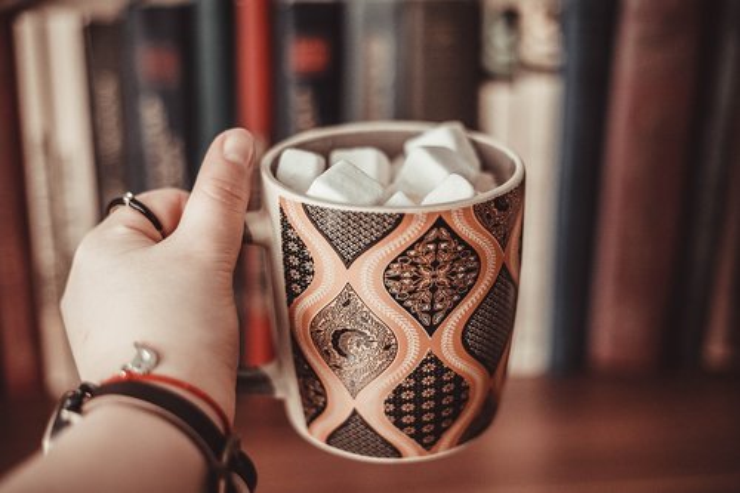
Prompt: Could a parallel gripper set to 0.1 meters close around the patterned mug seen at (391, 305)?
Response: Yes.

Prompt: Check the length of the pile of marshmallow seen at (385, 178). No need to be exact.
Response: Approximately 0.07 meters.

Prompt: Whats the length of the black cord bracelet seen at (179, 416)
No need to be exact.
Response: Approximately 0.06 meters.

